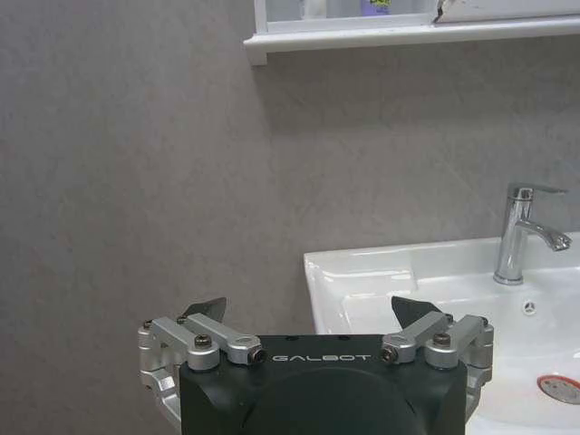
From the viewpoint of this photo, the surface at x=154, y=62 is 64.3cm away.
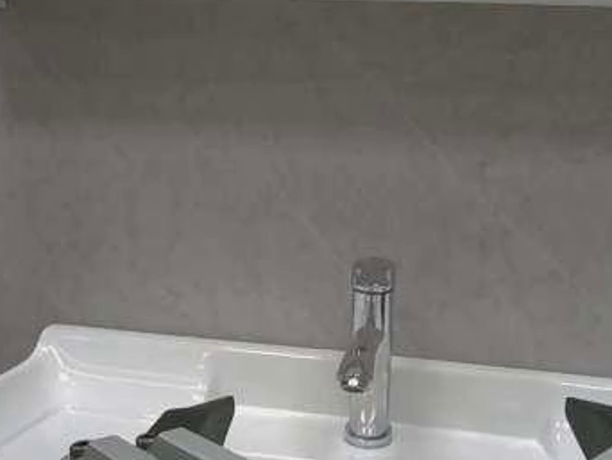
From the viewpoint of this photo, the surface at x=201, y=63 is 77.3cm away.
